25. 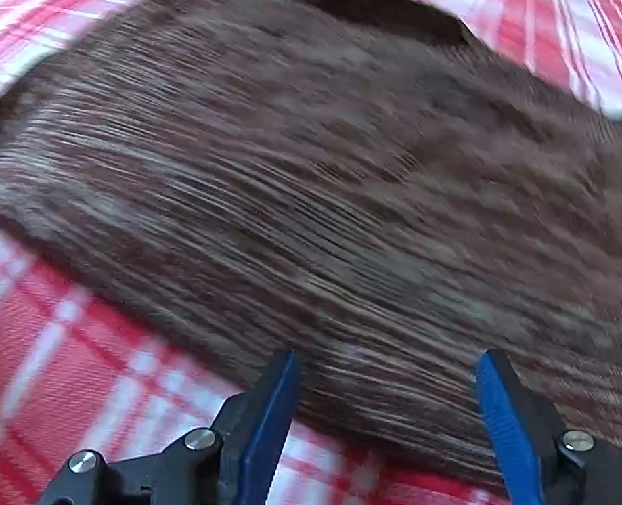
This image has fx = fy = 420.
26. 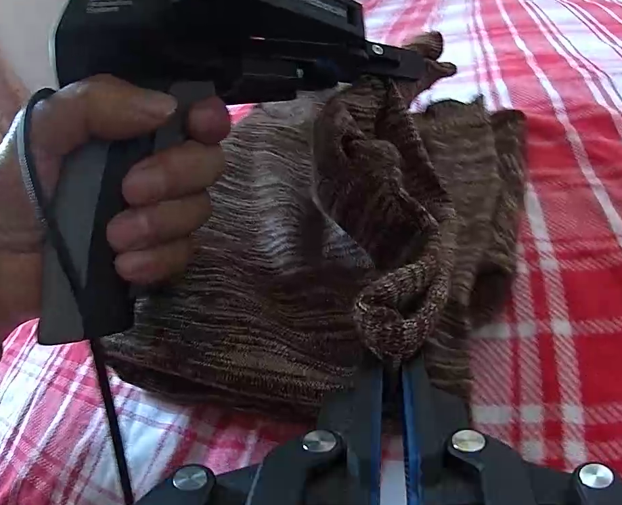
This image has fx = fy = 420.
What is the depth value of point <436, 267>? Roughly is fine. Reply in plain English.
Depth: 132 mm.
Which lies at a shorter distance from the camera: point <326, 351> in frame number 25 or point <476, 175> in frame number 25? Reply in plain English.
Going with point <326, 351> in frame number 25.
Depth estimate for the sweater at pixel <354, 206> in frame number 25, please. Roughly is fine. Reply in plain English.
Its depth is about 169 mm.
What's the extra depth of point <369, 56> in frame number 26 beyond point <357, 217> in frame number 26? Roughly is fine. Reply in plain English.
Estimated 27 mm.
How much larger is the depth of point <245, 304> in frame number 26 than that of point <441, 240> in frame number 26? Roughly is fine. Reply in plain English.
Looks like 31 mm.
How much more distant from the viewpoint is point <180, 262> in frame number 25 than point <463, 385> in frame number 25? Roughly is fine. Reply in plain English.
Close to 29 mm.
